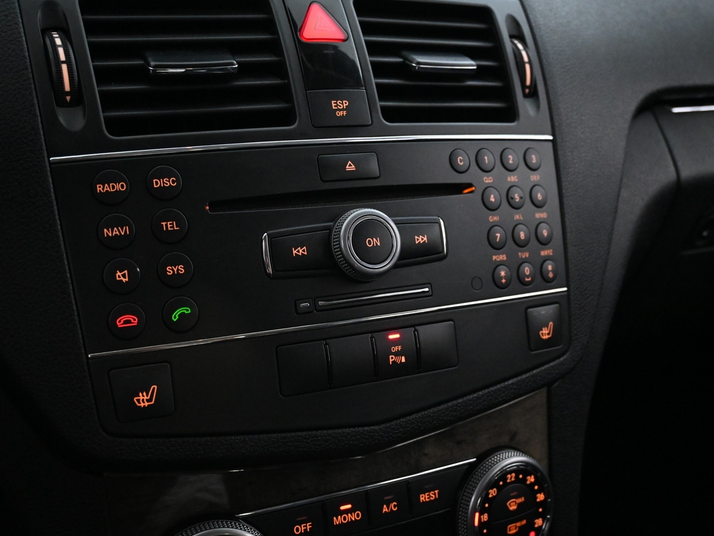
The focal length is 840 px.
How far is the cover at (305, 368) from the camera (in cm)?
35.1
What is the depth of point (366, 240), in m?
0.35
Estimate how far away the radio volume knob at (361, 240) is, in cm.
35.2
